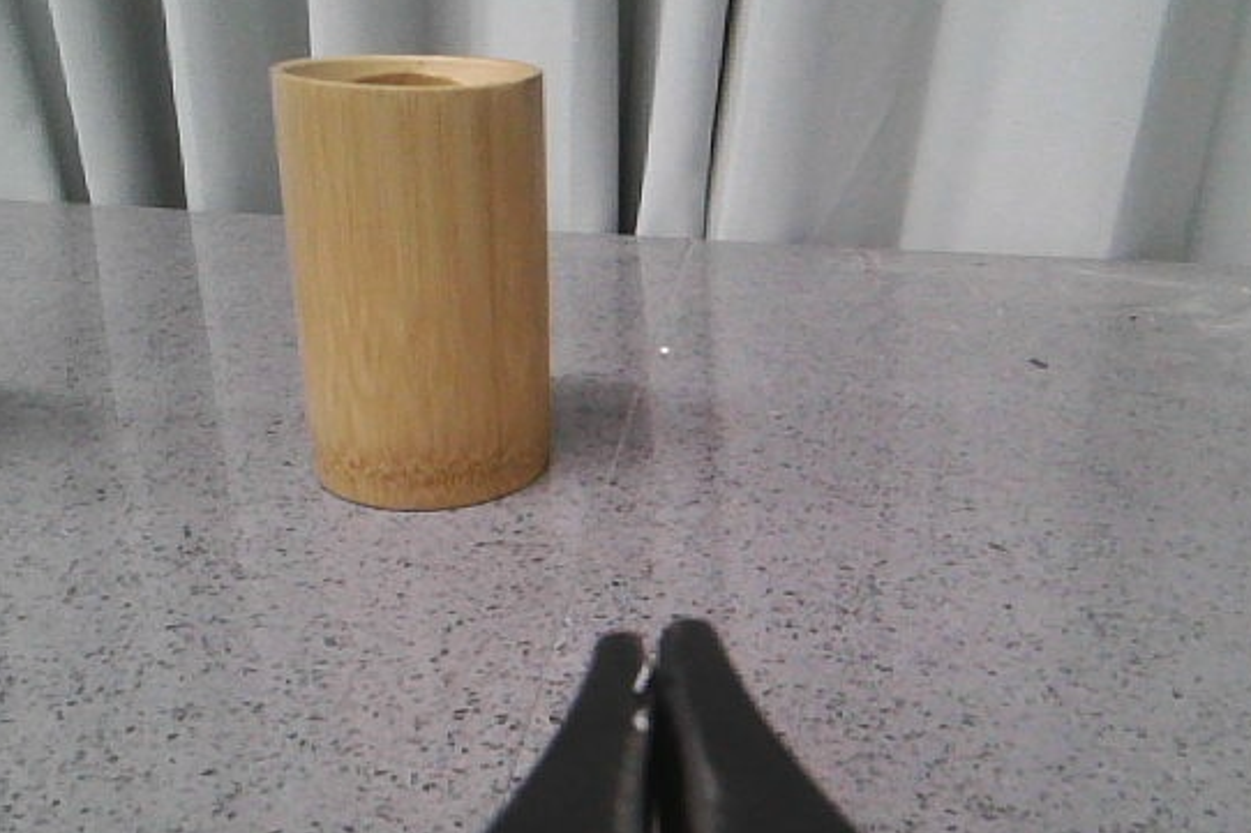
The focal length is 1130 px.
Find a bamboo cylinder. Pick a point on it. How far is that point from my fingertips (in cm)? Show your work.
Where the fingertips would meet: pixel (677, 714), depth ≈ 11.7 cm
Bamboo cylinder: pixel (409, 278), depth ≈ 32.1 cm
Forward = object depth − fingertip depth = 32.1 − 11.7 = 20.4 cm
Right of the fingertips ≈ -7.0 cm
Down from the fingertips ≈ -6.7 cm
Distance = √(forward² + right² + down²) = √(20.4² + (-7.0)² + (-6.7)²) = 22.6 cm
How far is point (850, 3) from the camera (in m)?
0.644
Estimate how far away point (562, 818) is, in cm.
7.8
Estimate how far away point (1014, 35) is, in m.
0.646
